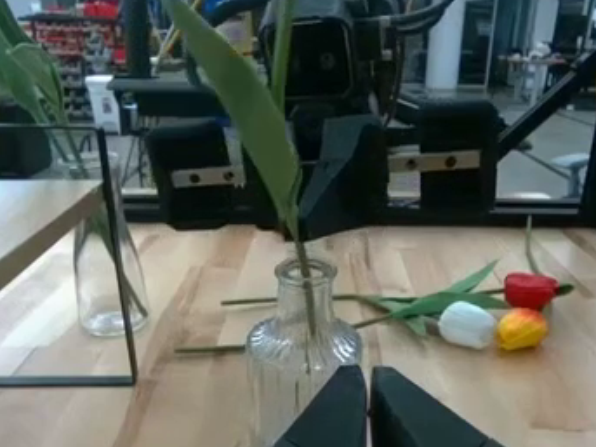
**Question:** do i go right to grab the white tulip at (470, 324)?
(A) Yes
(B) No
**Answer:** A

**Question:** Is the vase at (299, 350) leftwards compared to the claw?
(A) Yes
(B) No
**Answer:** A

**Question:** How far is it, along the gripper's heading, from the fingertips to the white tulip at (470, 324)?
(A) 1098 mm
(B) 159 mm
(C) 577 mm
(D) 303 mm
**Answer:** D

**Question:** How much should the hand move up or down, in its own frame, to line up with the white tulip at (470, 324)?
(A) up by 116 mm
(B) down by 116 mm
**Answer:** B

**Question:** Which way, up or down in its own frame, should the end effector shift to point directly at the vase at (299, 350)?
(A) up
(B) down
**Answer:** B

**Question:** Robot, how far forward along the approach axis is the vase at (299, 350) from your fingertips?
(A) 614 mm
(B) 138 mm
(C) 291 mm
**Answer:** B

